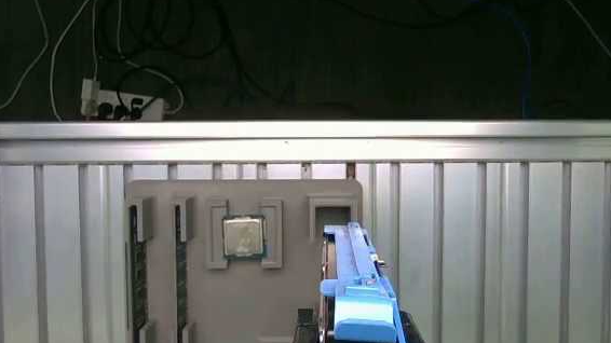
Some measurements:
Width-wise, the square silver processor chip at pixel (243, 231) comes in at 3 cm.
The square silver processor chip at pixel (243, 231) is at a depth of 36 cm.
